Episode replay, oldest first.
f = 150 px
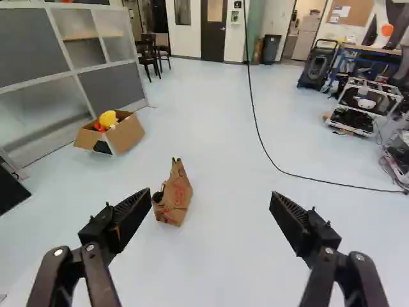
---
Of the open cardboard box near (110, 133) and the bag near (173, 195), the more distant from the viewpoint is the open cardboard box.
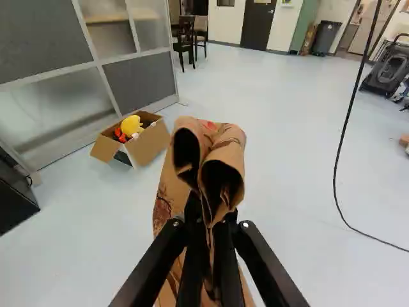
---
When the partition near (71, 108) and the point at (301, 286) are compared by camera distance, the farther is the partition near (71, 108).
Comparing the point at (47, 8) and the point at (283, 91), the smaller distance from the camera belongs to the point at (47, 8).
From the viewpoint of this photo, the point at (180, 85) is 10 ft away.
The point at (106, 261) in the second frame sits 3 ft from the camera.
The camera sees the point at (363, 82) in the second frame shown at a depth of 9 ft.
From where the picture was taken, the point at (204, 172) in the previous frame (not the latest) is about 5 ft away.
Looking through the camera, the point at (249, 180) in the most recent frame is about 4 ft away.
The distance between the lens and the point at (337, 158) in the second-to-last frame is 5 ft.
